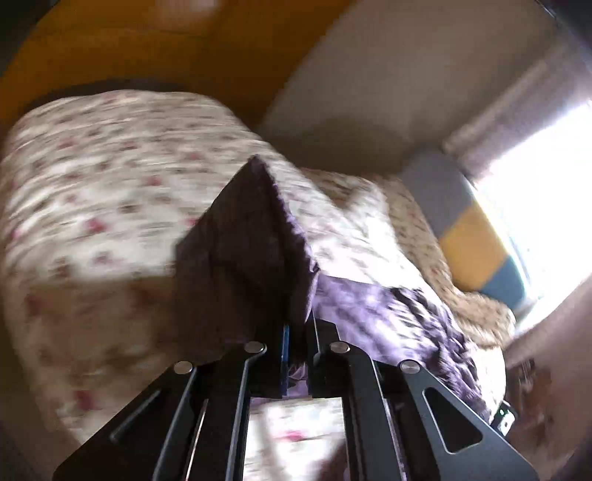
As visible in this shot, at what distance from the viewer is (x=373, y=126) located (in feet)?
3.850

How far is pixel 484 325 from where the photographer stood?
34.70 inches

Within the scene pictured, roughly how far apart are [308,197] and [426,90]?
1.217 meters

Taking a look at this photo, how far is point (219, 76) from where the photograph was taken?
2.866ft

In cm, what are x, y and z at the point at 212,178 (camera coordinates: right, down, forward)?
(-12.2, -10.2, 31.3)

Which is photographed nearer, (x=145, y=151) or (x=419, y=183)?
(x=145, y=151)

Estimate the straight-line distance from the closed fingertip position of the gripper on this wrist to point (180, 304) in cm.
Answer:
10.7

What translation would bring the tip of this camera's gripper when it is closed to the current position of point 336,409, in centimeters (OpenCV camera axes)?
(4.2, 13.1, 5.8)

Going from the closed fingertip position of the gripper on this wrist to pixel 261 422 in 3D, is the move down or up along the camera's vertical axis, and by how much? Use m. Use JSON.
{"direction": "down", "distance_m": 0.109}

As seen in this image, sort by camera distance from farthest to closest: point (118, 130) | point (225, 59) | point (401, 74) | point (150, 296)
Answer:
point (401, 74)
point (225, 59)
point (118, 130)
point (150, 296)

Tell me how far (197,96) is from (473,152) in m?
1.229

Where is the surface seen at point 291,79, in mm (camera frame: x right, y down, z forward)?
(-29, -1182, 1293)

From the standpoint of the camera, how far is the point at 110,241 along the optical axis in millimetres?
170

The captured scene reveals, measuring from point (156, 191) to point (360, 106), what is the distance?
1.344 metres

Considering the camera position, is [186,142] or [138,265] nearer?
[138,265]

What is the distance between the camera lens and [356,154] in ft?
4.212

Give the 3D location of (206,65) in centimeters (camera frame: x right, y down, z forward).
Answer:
(-41.5, -84.7, 75.0)

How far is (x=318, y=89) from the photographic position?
1.242 metres

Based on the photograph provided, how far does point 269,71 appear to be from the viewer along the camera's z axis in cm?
107.9

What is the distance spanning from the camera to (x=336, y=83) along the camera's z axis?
1172 mm

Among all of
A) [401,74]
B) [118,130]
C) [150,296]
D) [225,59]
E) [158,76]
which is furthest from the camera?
[401,74]

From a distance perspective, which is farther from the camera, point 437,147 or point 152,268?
point 437,147

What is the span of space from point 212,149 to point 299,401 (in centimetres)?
39.6

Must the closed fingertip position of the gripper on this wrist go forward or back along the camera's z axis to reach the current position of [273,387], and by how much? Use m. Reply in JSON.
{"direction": "back", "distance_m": 0.066}

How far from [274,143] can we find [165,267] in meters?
1.540

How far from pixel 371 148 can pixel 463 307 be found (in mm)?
1033

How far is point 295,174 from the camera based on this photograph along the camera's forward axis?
18.00 inches
